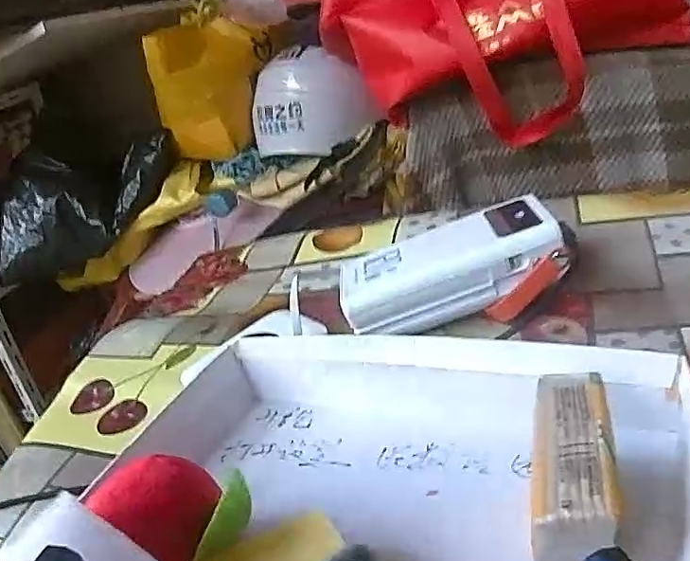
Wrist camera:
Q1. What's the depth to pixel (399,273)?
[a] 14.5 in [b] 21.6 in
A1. [a]

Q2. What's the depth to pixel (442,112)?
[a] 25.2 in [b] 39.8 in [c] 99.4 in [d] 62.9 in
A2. [a]

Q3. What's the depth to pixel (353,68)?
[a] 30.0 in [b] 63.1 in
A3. [a]

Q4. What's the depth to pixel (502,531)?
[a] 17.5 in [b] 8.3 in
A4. [b]

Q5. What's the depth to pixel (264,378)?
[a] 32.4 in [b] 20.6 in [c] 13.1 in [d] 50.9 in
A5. [c]

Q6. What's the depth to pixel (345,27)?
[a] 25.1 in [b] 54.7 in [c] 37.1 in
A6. [a]

